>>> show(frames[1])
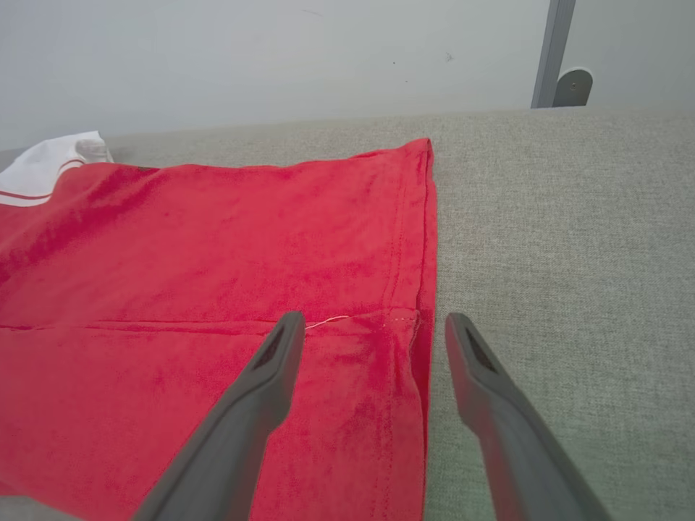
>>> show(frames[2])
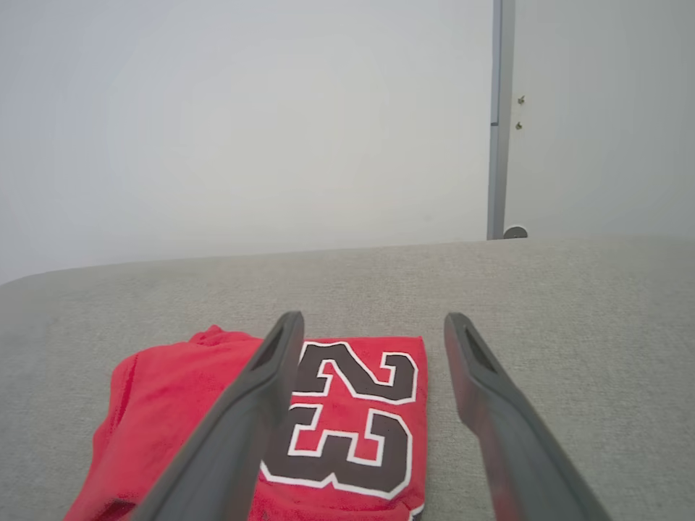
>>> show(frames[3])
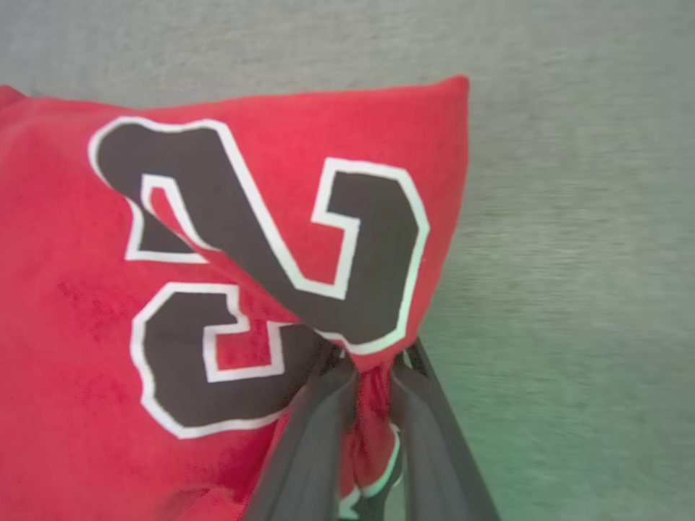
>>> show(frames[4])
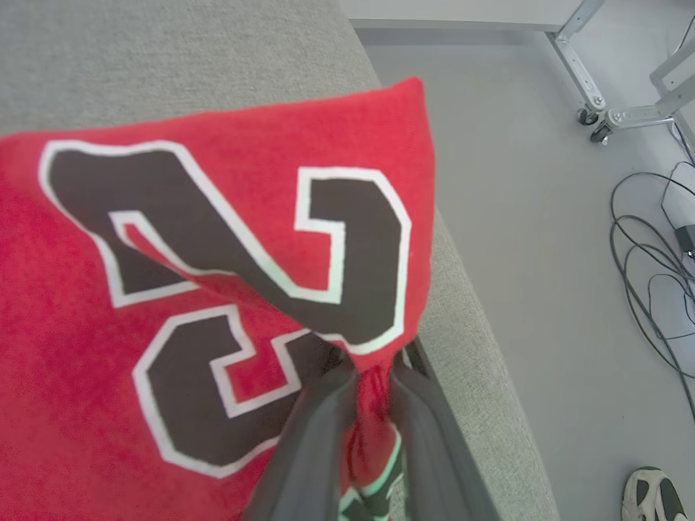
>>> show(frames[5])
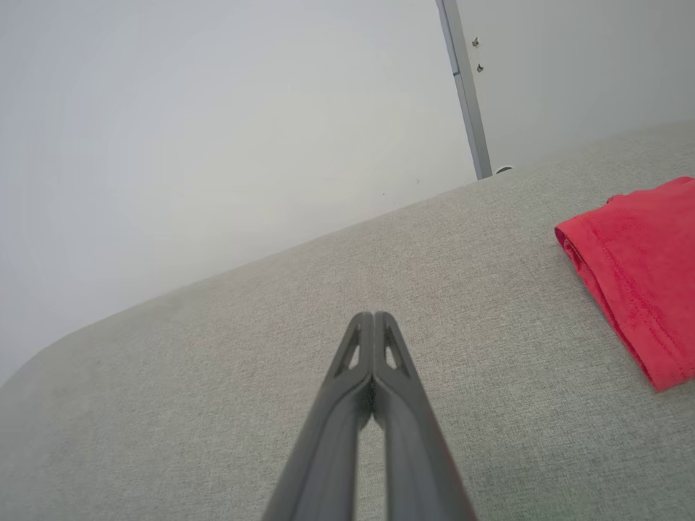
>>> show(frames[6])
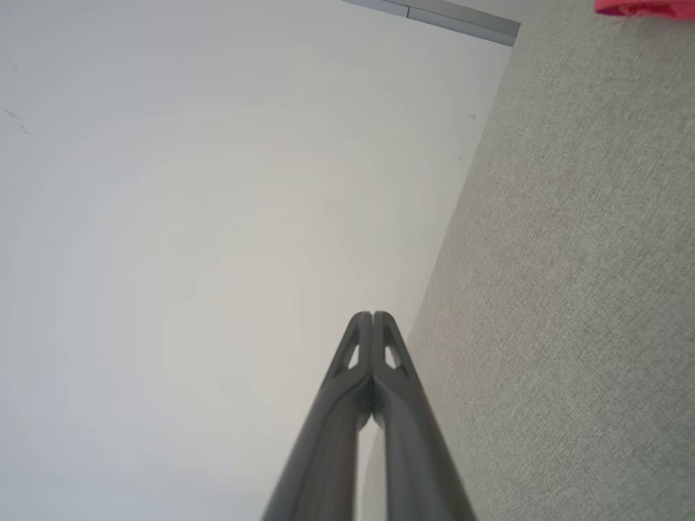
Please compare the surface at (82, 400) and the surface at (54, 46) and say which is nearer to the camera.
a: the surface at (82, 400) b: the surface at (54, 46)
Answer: b
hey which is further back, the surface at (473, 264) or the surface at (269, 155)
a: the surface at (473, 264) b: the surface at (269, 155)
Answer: b
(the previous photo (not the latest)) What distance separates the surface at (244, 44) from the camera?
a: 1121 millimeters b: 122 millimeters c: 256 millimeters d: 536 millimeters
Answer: d
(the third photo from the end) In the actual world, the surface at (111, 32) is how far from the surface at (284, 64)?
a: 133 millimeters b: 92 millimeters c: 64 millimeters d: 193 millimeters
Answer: b
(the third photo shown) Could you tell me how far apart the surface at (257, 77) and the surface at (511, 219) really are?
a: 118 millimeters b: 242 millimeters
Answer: a
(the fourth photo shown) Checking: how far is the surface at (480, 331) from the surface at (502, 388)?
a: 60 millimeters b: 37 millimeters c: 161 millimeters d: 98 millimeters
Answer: b
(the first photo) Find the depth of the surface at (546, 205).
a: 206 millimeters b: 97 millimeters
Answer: a
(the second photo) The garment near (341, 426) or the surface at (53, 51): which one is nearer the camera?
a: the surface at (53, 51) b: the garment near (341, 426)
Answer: b
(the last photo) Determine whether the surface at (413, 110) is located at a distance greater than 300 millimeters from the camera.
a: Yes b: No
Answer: a
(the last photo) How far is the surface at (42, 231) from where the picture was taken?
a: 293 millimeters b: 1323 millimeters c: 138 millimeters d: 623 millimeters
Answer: d
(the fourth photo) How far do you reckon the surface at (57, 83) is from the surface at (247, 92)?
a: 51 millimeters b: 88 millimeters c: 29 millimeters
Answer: b
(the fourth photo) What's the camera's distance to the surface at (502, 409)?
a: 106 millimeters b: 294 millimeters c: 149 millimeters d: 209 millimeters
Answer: d
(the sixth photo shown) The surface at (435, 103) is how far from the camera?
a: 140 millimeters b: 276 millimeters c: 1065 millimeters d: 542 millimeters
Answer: d
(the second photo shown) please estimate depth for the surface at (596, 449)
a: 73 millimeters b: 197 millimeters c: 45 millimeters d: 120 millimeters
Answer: b
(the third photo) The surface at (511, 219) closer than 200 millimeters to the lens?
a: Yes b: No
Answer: a
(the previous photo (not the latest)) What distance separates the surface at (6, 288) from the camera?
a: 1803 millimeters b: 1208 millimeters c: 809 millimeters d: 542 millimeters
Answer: c
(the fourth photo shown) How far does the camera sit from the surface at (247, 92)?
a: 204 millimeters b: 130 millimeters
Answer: a
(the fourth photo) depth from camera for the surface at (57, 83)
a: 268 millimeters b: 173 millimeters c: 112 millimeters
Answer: b
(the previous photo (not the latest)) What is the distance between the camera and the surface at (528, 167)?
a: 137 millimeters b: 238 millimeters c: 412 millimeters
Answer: c
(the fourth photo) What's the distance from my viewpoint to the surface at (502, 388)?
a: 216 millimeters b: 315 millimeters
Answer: a
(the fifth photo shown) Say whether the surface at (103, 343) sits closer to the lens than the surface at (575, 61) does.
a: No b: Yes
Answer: b
